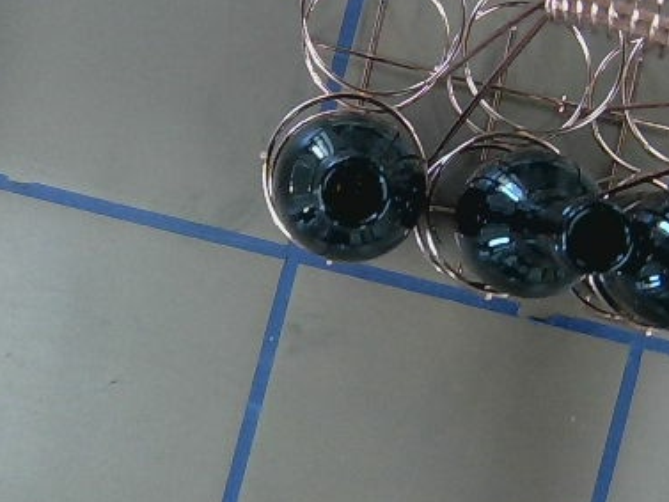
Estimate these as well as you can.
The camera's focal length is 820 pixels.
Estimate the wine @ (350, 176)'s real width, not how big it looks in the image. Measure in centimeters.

about 7.0 cm

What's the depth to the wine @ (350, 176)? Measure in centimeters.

about 28.2 cm

